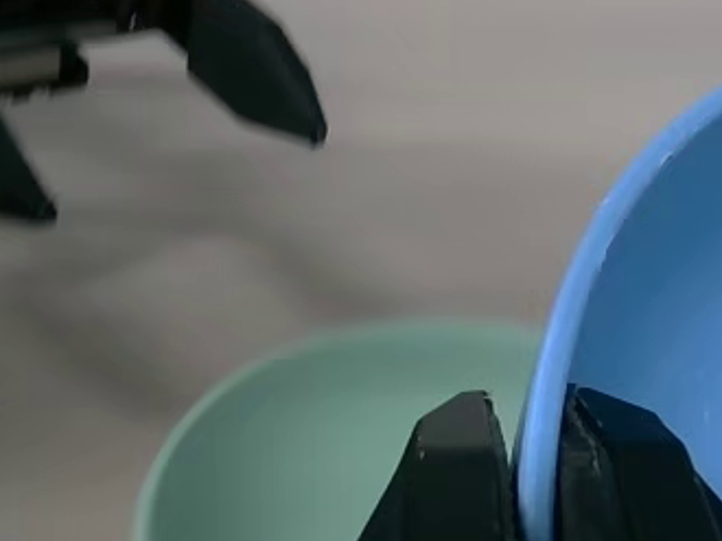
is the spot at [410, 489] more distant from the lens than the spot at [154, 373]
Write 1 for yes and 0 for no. 0
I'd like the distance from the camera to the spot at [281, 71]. 9.1 in
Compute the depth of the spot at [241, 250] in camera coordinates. 13.0 in
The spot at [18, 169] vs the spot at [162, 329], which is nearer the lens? The spot at [18, 169]
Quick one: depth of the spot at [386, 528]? 2.7 in
